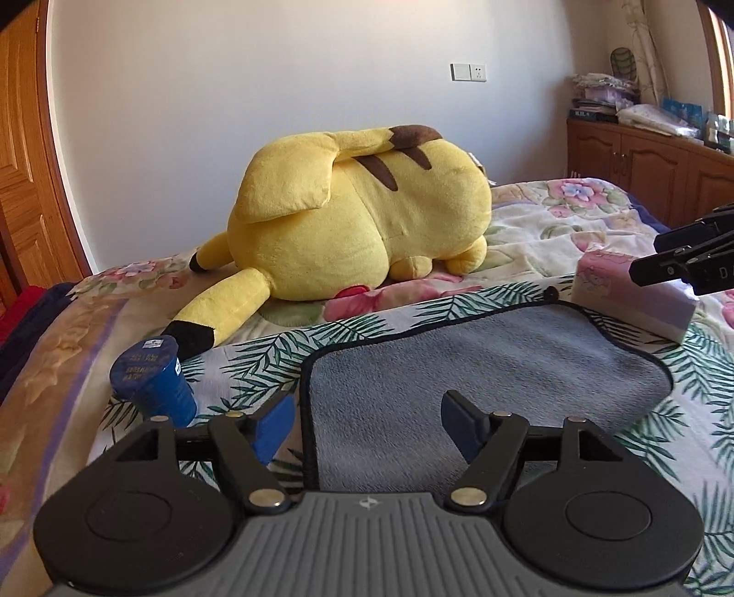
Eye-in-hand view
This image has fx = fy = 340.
The z-distance from the camera to the leaf-print bedspread seen at x=367, y=329 is 0.350 meters.
The spot at pixel x=425, y=214 lies at roughly 0.438 meters from the camera.
The camera's distance to the spot at pixel x=252, y=248 comes out to 0.394 meters.
Along the camera's viewing axis, the spot at pixel x=503, y=531 is 0.049 meters out.
Of the spot at pixel x=361, y=236 and the spot at pixel x=546, y=423, the one with the larger depth is the spot at pixel x=361, y=236.
In camera coordinates, the spot at pixel x=464, y=162 has a depth of 0.434 meters.
The estimated depth of the spot at pixel x=584, y=128 from the camera is 1.250 meters.
